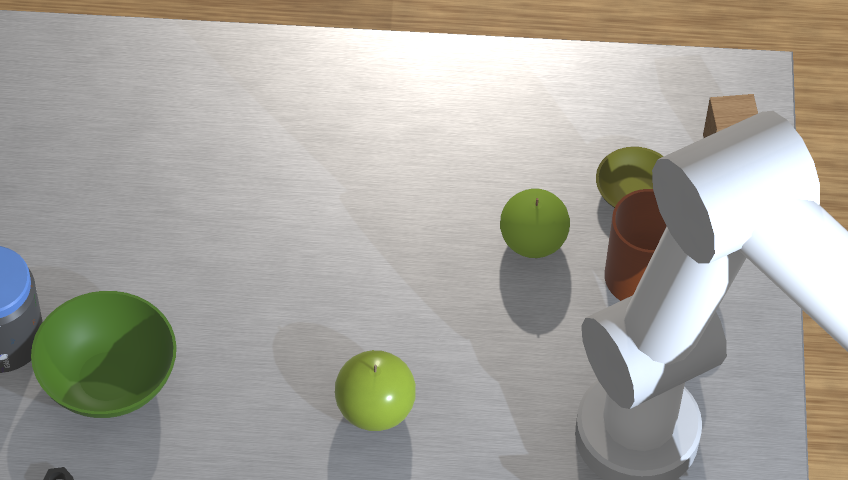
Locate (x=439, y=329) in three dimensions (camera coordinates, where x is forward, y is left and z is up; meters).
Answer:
(2.514, -0.015, -0.088)

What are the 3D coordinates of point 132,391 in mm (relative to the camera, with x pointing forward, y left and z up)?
(2462, 281, -146)

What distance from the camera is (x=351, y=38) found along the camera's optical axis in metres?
2.716

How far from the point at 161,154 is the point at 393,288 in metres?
0.289

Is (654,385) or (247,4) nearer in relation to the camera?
(654,385)

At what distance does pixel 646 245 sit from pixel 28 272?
61.9 cm

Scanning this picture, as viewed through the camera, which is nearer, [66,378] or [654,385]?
[654,385]

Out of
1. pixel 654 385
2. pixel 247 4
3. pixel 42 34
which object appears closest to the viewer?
pixel 654 385

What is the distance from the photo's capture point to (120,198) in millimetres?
2594

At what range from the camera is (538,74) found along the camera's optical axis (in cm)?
269.4

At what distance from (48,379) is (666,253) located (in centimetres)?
66.7

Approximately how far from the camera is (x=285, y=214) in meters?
2.587

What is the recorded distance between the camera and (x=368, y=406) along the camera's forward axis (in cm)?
239.6

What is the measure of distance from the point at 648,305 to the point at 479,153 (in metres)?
0.493

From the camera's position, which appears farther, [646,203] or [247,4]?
[247,4]

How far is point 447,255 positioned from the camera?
256.3 cm

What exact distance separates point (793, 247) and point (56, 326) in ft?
2.666

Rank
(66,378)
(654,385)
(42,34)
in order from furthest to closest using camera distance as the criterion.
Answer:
(42,34) → (66,378) → (654,385)

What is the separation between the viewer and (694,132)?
104.53 inches

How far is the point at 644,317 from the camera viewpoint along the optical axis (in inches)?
86.77

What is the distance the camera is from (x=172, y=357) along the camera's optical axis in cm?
243.3

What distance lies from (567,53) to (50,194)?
1.856 ft

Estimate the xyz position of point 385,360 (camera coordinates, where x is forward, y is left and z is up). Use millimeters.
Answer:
(2412, 36, -114)
